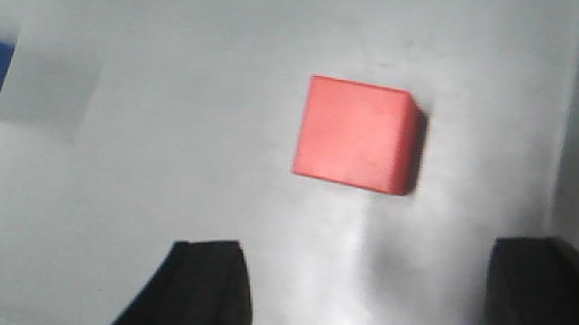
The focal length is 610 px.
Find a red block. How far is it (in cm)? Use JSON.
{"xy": [358, 133], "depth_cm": 20.0}
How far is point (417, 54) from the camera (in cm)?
23.8
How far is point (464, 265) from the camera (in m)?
0.22
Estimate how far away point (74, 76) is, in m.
0.27
